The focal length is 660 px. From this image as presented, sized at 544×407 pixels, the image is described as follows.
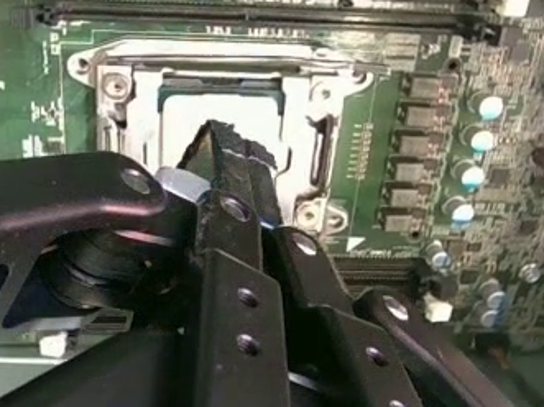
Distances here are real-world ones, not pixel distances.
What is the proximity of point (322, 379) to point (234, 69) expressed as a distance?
0.464 ft

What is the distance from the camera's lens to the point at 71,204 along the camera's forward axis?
0.09 m

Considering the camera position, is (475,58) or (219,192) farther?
(475,58)

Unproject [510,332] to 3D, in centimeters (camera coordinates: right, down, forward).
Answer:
(9.9, 5.4, 28.9)

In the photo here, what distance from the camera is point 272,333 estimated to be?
0.09 metres

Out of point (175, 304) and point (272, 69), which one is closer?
point (175, 304)

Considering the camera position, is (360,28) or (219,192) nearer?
(219,192)

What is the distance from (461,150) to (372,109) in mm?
38

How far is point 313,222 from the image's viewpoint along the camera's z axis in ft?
0.80

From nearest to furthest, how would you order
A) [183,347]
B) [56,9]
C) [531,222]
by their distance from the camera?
[183,347], [56,9], [531,222]

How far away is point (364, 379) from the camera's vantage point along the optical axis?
88mm

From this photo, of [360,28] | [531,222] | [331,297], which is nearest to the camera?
[331,297]

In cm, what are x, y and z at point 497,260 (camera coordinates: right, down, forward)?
(8.8, 2.2, 27.1)

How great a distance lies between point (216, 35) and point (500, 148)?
11.1 cm

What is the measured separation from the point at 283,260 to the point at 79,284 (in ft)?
0.12

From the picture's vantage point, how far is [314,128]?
0.23 meters

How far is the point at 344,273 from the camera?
26.2 cm

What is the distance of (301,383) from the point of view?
94mm

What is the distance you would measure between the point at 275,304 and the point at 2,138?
16.0cm

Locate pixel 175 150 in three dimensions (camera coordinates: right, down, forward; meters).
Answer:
(-0.033, -0.018, 0.221)

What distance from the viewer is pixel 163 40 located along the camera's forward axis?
21.0cm

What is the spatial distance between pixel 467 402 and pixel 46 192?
0.235 feet

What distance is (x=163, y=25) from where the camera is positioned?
0.683 feet
